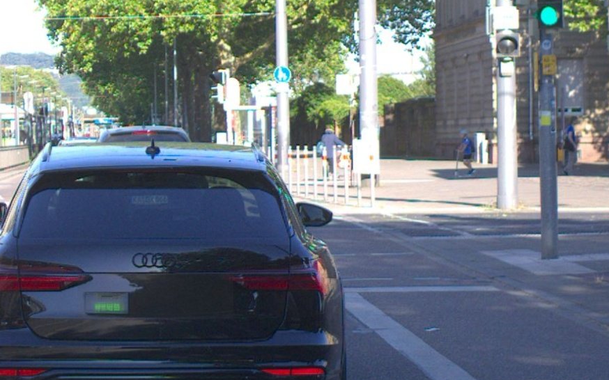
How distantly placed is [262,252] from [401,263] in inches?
592

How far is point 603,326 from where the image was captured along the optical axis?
18.0 m

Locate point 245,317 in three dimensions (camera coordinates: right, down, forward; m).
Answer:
(-0.26, 0.56, 10.53)

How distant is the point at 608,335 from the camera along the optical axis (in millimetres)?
17242

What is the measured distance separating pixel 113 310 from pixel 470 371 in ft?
15.3

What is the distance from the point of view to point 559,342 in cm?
1670

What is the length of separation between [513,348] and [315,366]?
5.76 m

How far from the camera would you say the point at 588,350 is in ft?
52.8

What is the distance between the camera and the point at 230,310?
10.4 meters

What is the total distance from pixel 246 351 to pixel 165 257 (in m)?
0.55

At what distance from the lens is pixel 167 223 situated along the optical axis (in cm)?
1069

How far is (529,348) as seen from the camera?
16.2 m

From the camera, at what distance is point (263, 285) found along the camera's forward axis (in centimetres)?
1050

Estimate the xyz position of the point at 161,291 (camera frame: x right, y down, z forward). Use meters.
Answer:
(-0.63, 0.44, 10.47)

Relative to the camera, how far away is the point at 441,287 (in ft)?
72.5

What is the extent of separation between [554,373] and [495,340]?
84.5 inches

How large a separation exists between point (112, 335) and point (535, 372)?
4.83m

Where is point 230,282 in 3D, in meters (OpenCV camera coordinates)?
(-0.33, 0.41, 10.56)
